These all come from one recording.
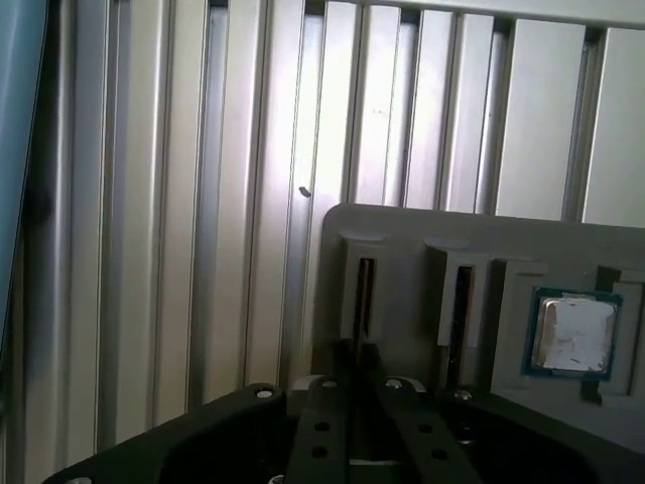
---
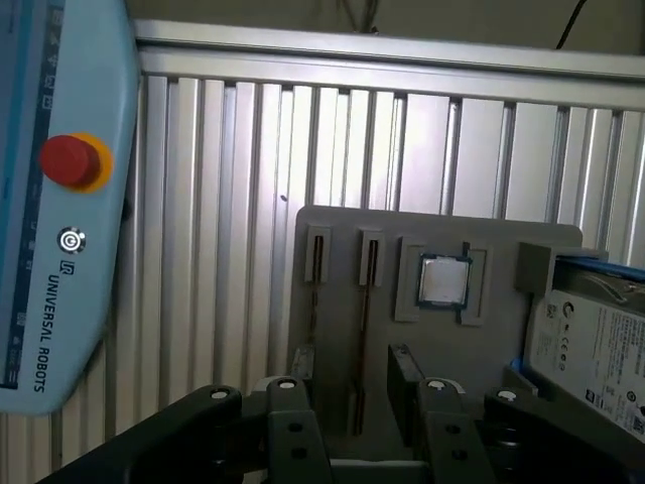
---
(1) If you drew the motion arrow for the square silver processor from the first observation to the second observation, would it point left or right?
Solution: Left.
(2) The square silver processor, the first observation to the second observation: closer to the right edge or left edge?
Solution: Left edge.
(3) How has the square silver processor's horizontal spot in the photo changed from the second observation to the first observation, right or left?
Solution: Right.
